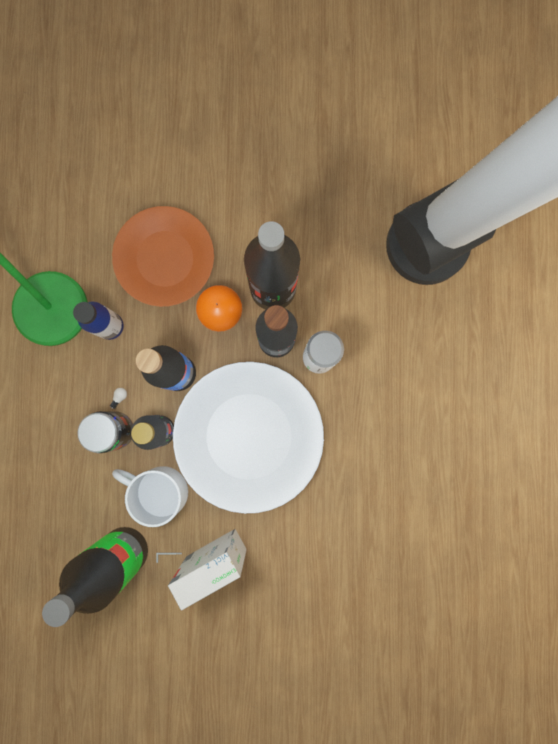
Estimate how far from the lens the can at 322,352 is.
Answer:
85.5 cm from the camera.
Give the depth of the bottle at 166,368 relative to the camera.
Answer:
That's 80.6 cm.
Give me the depth of the mug at 154,495.
Answer:
Maybe 97.0 cm.
camera to point 173,488 distance pls
Answer:
It's about 97.0 cm away.
What depth would a depth sensor at the camera report for point 258,484?
Answer:
It's 96.8 cm away.
Depth of point 202,45 from the viewer?
Answer:
Looks like 102.5 cm.
What is the depth value of point 161,272?
Answer:
Approximately 99.4 cm.
